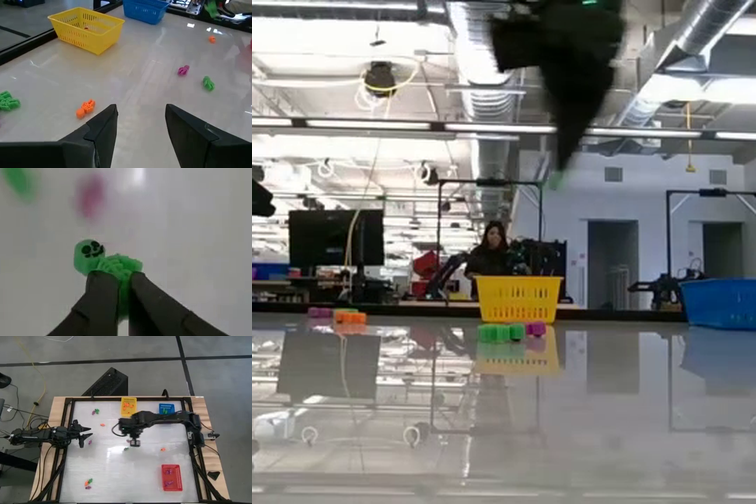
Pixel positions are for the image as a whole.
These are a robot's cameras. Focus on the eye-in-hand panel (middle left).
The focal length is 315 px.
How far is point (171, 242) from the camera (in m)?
0.26
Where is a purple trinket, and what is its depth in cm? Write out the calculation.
Position in the image: (90, 194)
Edges: (86, 218), (95, 172)
Size in the image = sqrt((95 - 86)^2 + (218 - 172)^2) = 47 px
Physical size ≈ 3.6 cm
Distance = focal length * physical size / size in the image = 315 * 3.6 / 47 = 24.1 cm
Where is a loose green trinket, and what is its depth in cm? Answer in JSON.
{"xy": [15, 174], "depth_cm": 23.4}
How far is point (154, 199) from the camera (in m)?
0.25
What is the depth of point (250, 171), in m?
0.25
